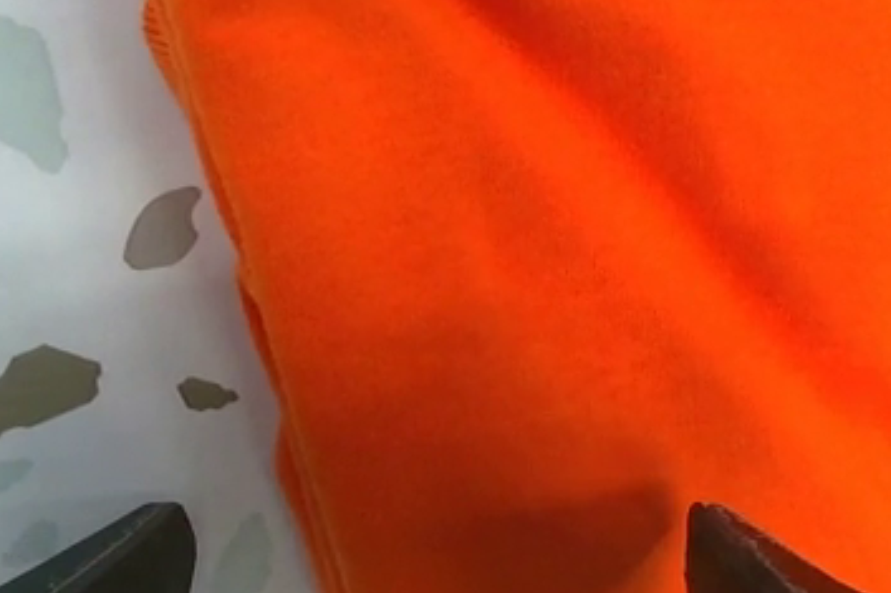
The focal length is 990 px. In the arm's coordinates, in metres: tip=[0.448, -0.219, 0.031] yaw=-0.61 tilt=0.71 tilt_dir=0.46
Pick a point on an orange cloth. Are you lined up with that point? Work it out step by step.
Orange cloth: at (766, 137)
Where the gripper would land if lowered straight down: (433, 521)
Offset right in the image: about 0.048 m
Offset up in the image: about 0.057 m
Image right, in the arm's axes = (cos(yaw), sin(yaw)) = (cos(-0.61), sin(-0.61)) = (0.820, -0.573)
Image up, in the arm's axes = (-sin(yaw), cos(yaw)) = (0.573, 0.820)
Move = offset right * image right + offset up * image up = 0.048 * (0.820, -0.573) + 0.057 * (0.573, 0.820) = (0.072, 0.019) m
New position = tip + move = (0.448, -0.219) + (0.072, 0.019) = (0.520, -0.200) m
Length of the move = sqrt(0.072^2 + 0.019^2) = 0.074 m
Lined up (within 0.02 m)? 0.074 >= 0.02, so no
